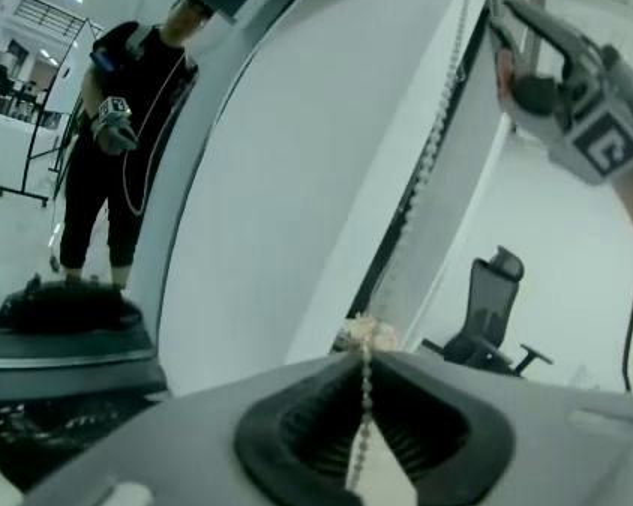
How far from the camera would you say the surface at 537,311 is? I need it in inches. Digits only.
55
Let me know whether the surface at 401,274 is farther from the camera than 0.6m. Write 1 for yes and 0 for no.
1
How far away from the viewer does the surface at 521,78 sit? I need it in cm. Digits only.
11
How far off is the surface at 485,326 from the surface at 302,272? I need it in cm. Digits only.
128
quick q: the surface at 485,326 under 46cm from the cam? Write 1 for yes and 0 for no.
0
